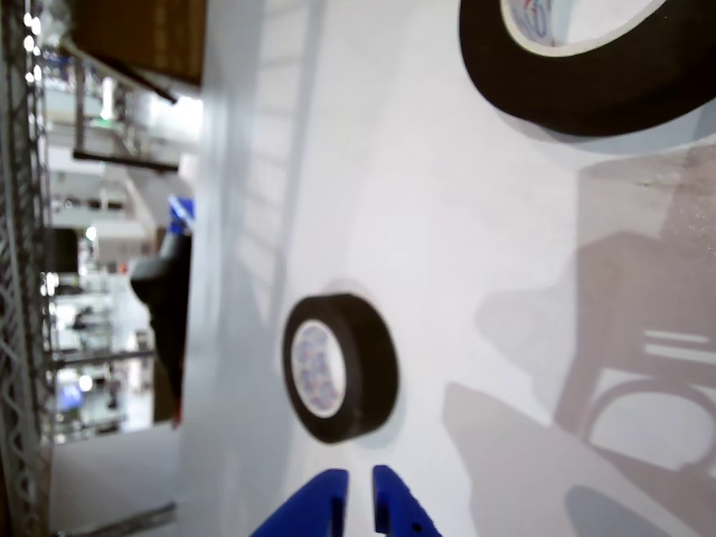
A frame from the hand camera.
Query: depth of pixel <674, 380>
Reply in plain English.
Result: The scene depth at pixel <674, 380> is 3.5 in.
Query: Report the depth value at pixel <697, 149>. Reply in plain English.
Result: The scene depth at pixel <697, 149> is 3.3 in.
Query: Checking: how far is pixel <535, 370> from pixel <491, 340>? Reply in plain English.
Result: distance from pixel <535, 370> to pixel <491, 340> is roughly 0.6 in
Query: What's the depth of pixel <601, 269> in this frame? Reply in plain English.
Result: Judging by eye, pixel <601, 269> is 4.0 in from the camera.
